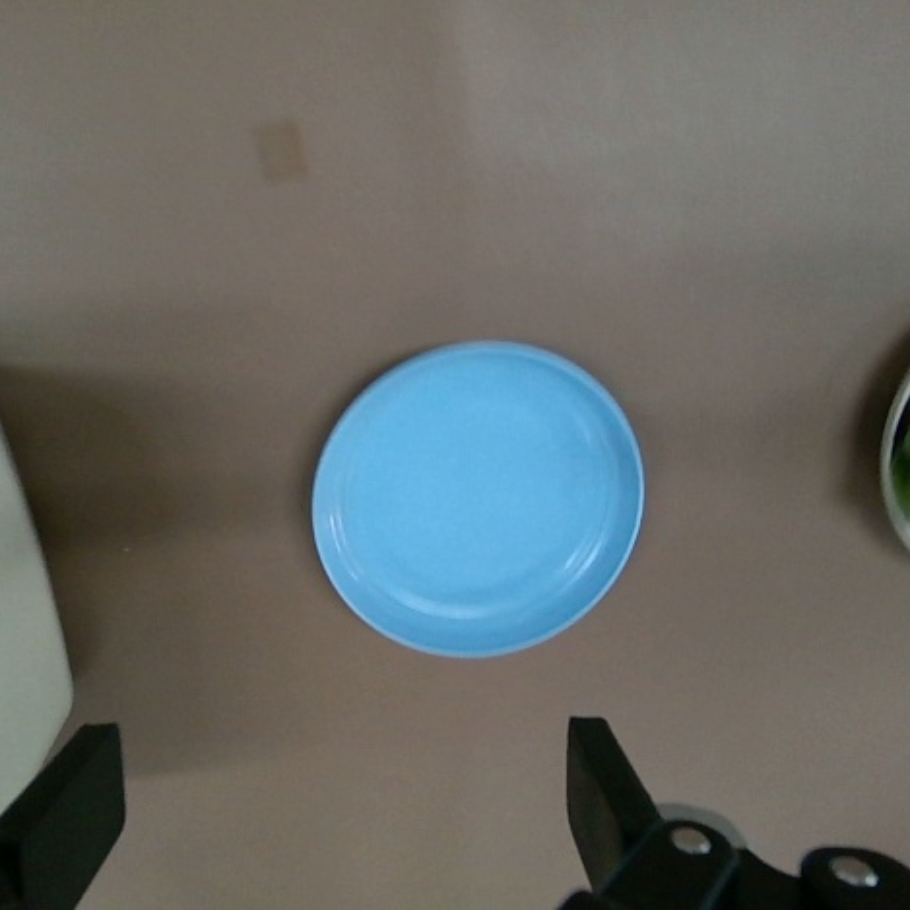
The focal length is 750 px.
Going by the hand-eye camera, the hand must shift toward the blue plate at <480, 478> up.
Relative to my fingers, the blue plate at <480, 478> is on my right.
The fingertips would draw level with the blue plate at <480, 478> after a forward move of thirty centimetres.
